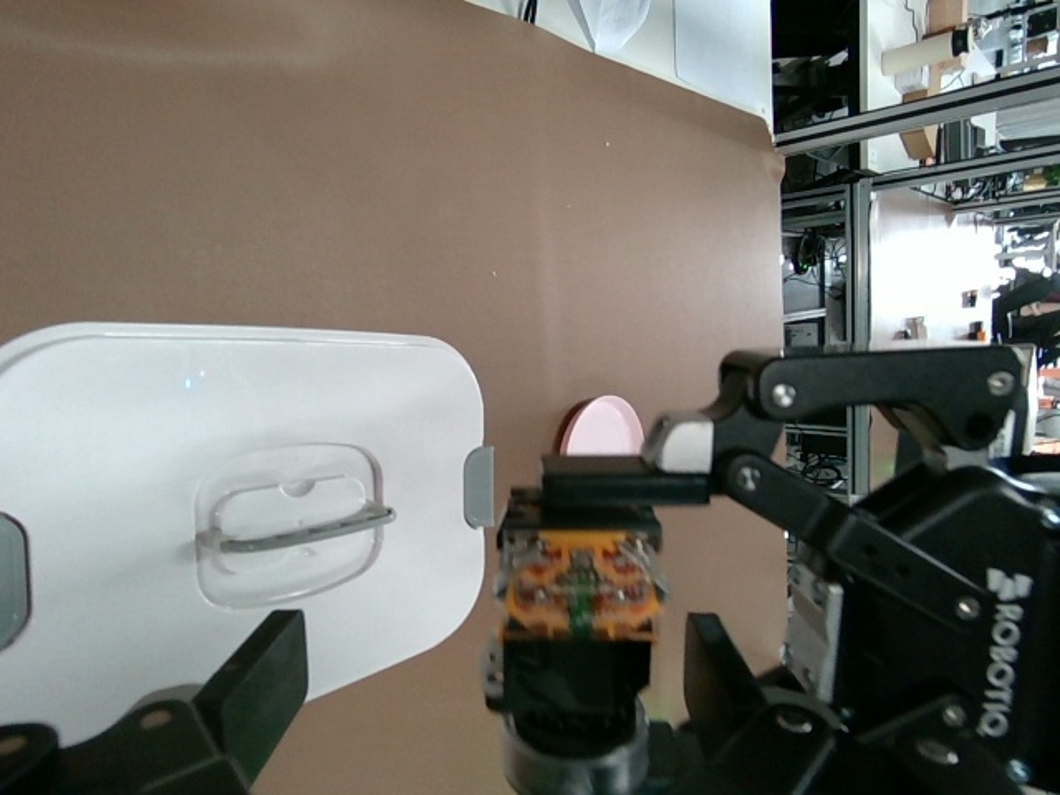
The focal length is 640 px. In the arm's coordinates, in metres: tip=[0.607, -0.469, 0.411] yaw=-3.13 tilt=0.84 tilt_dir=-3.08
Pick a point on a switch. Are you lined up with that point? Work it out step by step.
Switch: pixel (582, 598)
Going straight down, the gripper lands at: (495, 647)
Offset right in the image ≈ 0.006 m
Offset up in the image ≈ 0.017 m
Image right, in the arm's axes = (cos(yaw), sin(yaw)) = (cos(-3.13), sin(-3.13)) = (-1.000, -0.012)
Image up, in the arm's axes = (-sin(yaw), cos(yaw)) = (0.012, -1.000)
Move = offset right × image right + offset up × image up = 0.006 × (-1.000, -0.012) + 0.017 × (0.012, -1.000) = (-0.006, -0.017) m
Goal = tip + move = (0.607, -0.469) + (-0.006, -0.017) = (0.601, -0.486) m
Distance to move = √((-0.006)² + (-0.017)²) = 0.018 m
Lined up (within 0.02 m)? 0.018 < 0.02, so yes
